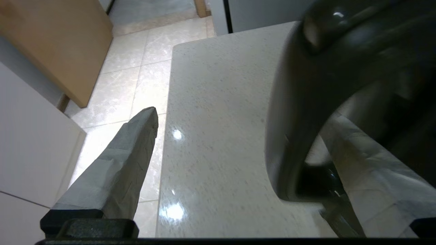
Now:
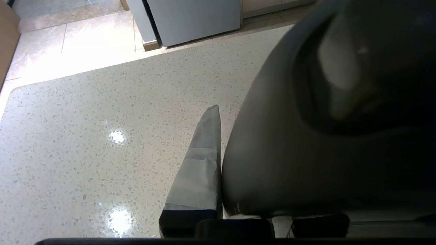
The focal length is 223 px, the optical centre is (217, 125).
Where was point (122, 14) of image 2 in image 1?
[197, 20]
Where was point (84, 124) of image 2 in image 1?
[242, 70]
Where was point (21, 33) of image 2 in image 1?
[113, 37]
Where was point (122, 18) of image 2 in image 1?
[197, 24]
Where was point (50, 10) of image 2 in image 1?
[136, 18]
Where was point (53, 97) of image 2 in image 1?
[207, 51]
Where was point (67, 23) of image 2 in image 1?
[150, 29]
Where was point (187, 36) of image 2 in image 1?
hidden
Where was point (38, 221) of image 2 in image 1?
[219, 137]
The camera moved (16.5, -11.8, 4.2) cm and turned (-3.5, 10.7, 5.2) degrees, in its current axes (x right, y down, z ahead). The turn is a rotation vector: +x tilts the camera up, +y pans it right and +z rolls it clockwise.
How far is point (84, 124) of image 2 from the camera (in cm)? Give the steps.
Match in image 1: (242, 70)
Lens distortion: small
Without the rotation = (242, 70) rotated by (3.5, -10.7, -5.2) degrees = (195, 55)
Disparity in x = 195 − 84 = 111 px
Pixels from centre = 195 − 217 = -22 px
Depth = (focal length × move right − pixels from centre × move ahead) ÷ disparity = (223 × 16.5 − (-22) × 4.2) ÷ 111 = (3679.5 − (-92.4)) ÷ 111 = 3771.9 ÷ 111 = 34.0 cm
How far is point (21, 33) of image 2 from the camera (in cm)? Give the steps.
Match in image 1: (113, 37)
Lens distortion: small
Without the rotation = (113, 37) rotated by (3.5, -10.7, -5.2) degrees = (43, 22)
Disparity in x = 43 − 21 = 22 px
Pixels from centre = 43 − 217 = -174 px
Depth = (focal length × move right − pixels from centre × move ahead) ÷ disparity = (223 × 16.5 − (-174) × 4.2) ÷ 22 = (3679.5 − (-730.8)) ÷ 22 = 4410.3 ÷ 22 = 200.5 cm
